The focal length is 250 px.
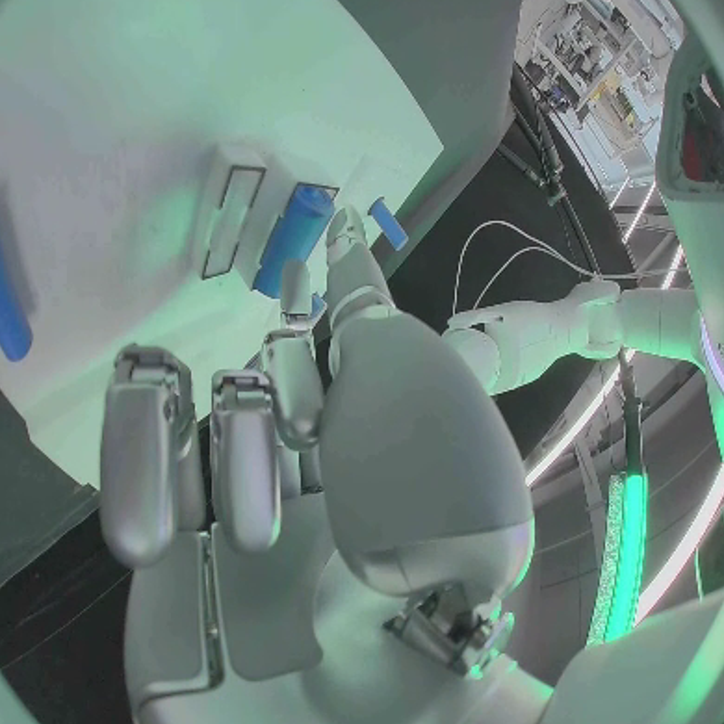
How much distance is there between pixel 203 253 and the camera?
0.335ft

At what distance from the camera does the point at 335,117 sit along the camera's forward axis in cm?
11.1

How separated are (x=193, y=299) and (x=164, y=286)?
0.029 meters

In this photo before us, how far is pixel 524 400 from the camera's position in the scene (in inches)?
34.96

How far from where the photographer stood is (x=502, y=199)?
588mm

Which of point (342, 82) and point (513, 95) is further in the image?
point (513, 95)

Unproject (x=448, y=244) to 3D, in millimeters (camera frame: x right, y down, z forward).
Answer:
(256, -271, 680)

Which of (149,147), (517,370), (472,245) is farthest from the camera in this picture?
(472,245)

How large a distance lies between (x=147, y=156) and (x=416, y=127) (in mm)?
208

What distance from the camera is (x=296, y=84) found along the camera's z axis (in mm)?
79

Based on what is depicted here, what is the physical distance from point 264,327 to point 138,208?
0.204 m

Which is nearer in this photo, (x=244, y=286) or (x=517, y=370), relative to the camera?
(x=244, y=286)

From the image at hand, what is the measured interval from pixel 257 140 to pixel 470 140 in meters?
0.383

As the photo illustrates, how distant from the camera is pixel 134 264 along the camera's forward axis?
7.9 cm

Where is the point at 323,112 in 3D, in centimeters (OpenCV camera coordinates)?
(-1.8, -10.3, 10.2)

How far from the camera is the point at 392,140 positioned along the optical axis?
171 millimetres

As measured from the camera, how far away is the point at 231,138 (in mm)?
77

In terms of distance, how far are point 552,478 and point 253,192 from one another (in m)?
3.665

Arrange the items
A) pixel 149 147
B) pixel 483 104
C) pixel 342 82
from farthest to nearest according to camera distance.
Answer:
pixel 483 104
pixel 342 82
pixel 149 147

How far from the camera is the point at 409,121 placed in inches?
6.52

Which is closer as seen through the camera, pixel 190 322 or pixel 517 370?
pixel 190 322

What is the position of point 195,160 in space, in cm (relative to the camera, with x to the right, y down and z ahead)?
(-6.4, -6.3, 7.2)

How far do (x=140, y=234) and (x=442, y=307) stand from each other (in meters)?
0.763
